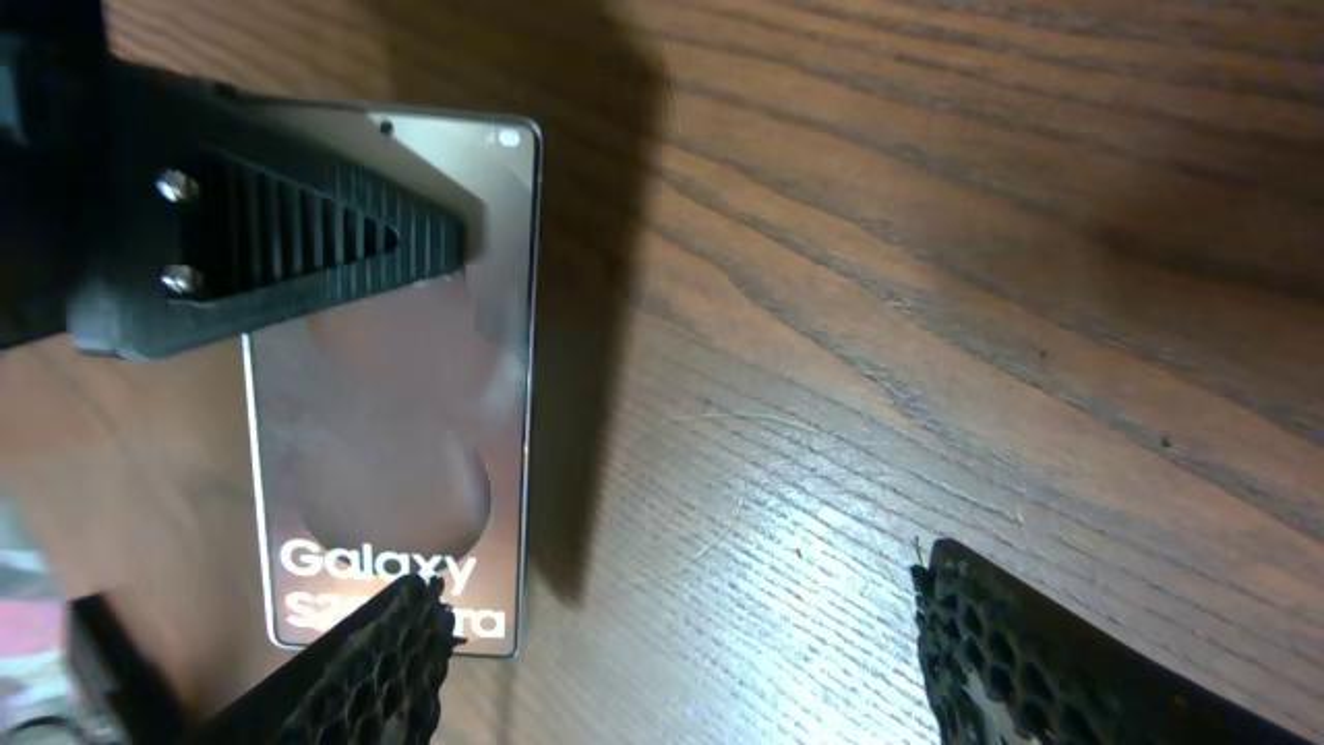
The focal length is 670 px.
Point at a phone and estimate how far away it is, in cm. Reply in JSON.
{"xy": [387, 379], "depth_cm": 18.1}
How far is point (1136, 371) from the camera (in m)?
0.131
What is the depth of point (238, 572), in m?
0.372
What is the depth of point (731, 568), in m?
0.188
